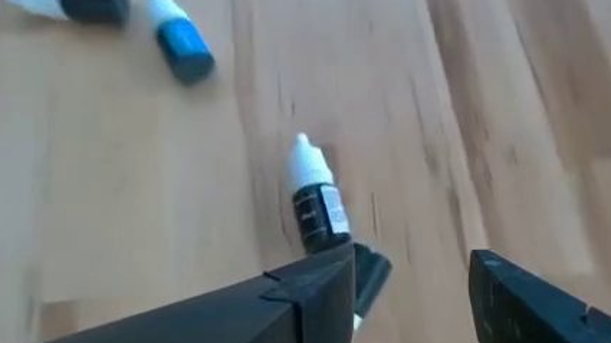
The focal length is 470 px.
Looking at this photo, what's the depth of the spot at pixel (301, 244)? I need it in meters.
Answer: 0.191 m
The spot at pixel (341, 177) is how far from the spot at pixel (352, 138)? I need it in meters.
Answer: 0.019 m
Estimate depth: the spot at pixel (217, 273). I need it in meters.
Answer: 0.188 m
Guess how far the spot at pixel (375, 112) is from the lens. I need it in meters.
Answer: 0.213 m
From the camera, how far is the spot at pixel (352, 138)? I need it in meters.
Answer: 0.208 m
